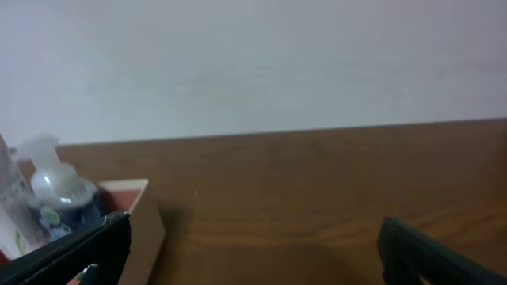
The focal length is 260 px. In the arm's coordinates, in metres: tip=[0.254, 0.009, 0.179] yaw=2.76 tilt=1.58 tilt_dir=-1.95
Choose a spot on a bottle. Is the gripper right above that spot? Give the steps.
Bottle: at (59, 199)
Where the gripper would land: below the image
Gap right in the image ~ -0.215 m
Gap up in the image ~ 0.146 m
Image right, in the arm's axes = (cos(yaw), sin(yaw)) = (cos(2.76), sin(2.76)) = (-0.928, 0.372)
Image up, in the arm's axes = (-sin(yaw), cos(yaw)) = (-0.372, -0.928)
Move = gap right * image right + gap up * image up = -0.215 * (-0.928, 0.372) + 0.146 * (-0.372, -0.928) = (0.145, -0.215) m
New position = tip + move = (0.254, 0.009) + (0.145, -0.215) = (0.399, -0.206) m
Length of the move = sqrt(0.145**2 + (-0.215)**2) = 0.259 m
Lined up (within 0.02 m)? 0.259 >= 0.02, so no
